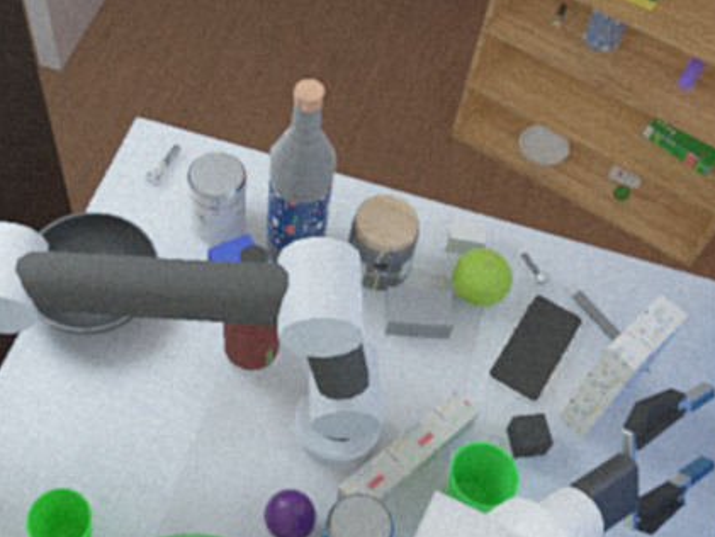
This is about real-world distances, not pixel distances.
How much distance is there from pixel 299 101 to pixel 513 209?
1560 mm

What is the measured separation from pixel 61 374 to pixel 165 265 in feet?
1.113

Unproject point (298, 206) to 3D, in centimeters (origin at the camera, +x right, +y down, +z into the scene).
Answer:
(-6.9, -7.2, 113.2)

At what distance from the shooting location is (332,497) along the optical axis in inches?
43.51

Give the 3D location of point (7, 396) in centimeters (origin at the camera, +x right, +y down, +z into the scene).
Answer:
(-41.2, 15.2, 112.1)

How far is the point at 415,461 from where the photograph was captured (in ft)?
3.583

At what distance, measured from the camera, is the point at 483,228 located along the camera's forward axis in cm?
127.7

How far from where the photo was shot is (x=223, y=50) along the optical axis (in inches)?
106.41

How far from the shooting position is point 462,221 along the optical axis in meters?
1.279

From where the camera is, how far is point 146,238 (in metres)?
1.193

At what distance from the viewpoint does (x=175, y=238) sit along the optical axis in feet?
4.138

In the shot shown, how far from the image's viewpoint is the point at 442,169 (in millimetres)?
2556

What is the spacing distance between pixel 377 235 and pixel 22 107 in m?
0.557

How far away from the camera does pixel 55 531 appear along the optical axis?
1.044 m

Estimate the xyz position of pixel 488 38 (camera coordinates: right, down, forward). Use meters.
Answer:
(0.305, -0.543, 2.339)
